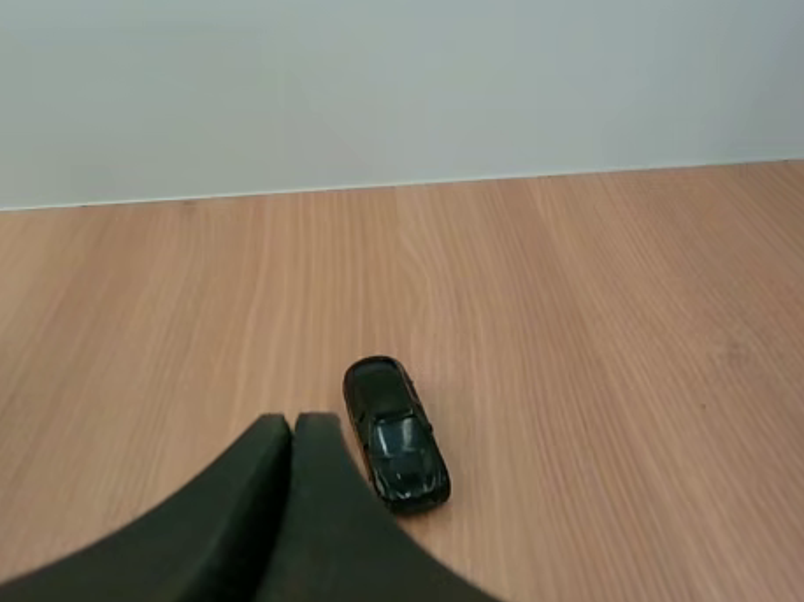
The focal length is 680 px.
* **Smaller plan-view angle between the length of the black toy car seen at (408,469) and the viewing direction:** 17°
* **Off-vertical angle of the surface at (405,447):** 82°
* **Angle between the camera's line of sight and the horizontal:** 40°
